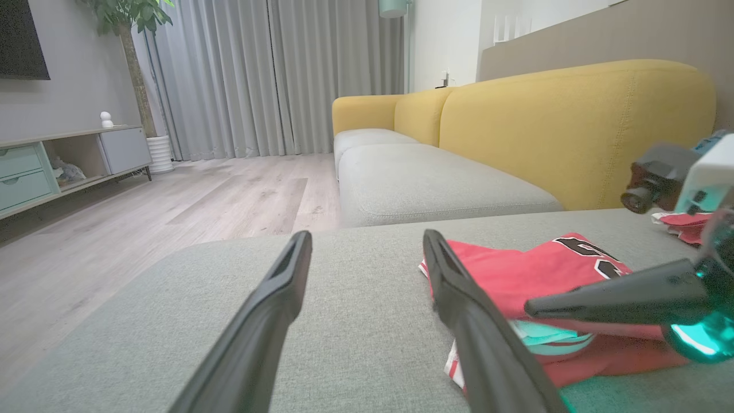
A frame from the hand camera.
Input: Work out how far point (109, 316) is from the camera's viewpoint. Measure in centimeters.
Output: 30.7 centimeters or so.
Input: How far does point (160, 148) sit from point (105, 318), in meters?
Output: About 3.113 meters.
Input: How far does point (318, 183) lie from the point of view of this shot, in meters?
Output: The depth is 2.252 meters.
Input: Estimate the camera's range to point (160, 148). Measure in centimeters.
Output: It's about 274.0 centimeters away.
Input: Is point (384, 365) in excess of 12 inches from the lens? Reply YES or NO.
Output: NO
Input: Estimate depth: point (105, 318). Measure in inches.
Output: It's roughly 12.1 inches from the lens.
